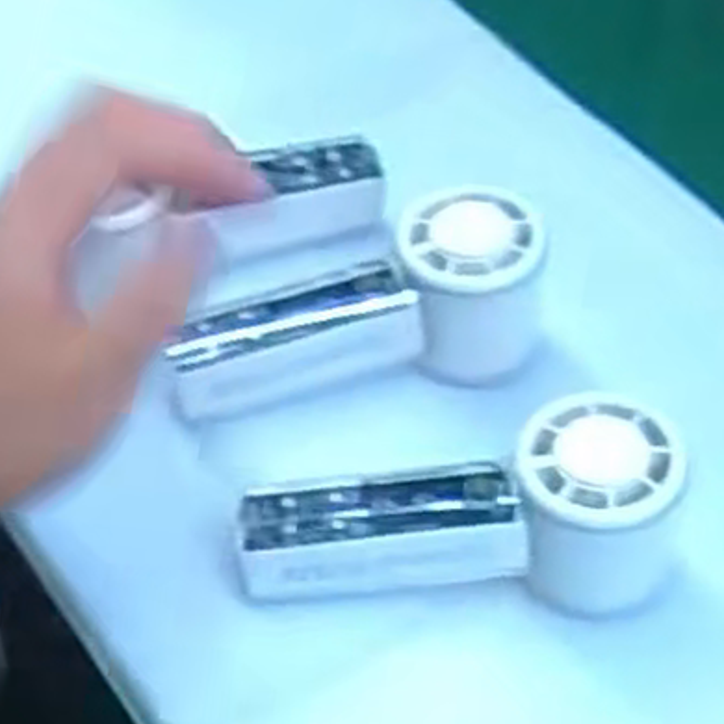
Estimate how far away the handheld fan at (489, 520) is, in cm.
48.7
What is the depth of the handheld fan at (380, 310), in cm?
54.5
